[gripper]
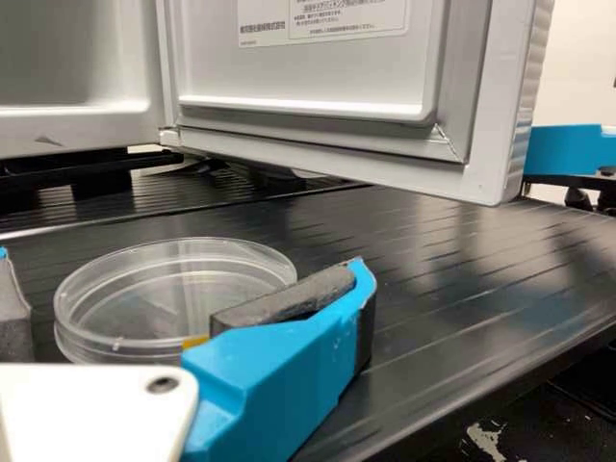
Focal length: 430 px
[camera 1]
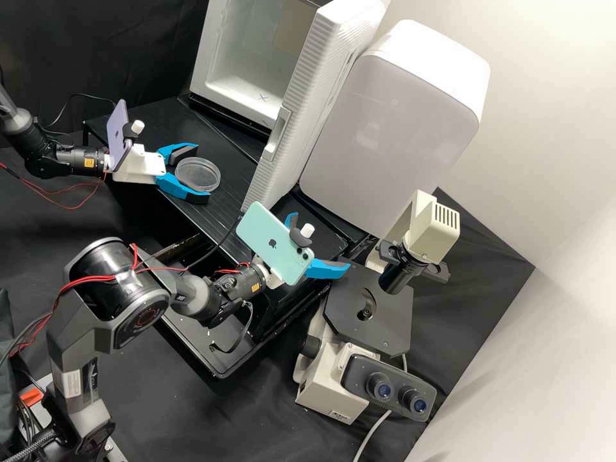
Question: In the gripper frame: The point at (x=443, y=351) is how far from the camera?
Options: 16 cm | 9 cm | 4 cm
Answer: 16 cm

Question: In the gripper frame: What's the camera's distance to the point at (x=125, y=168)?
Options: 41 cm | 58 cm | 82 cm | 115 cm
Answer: 41 cm

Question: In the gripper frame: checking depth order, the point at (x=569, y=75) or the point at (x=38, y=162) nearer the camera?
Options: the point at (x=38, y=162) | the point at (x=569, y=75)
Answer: the point at (x=38, y=162)

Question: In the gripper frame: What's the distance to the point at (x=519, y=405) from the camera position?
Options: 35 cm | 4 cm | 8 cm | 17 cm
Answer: 35 cm

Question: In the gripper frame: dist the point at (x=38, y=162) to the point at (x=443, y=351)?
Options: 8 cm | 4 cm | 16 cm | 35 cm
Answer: 35 cm

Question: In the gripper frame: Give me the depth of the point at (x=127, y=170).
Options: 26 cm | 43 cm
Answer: 43 cm

